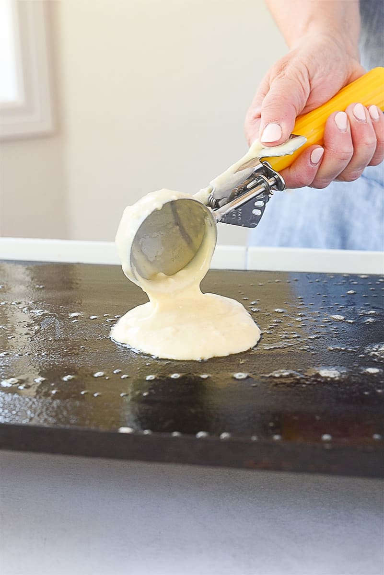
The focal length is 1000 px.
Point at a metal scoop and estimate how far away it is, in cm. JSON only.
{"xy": [198, 217], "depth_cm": 65.8}
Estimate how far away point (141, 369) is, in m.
0.61
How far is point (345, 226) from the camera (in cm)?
86.9
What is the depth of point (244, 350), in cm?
63.3
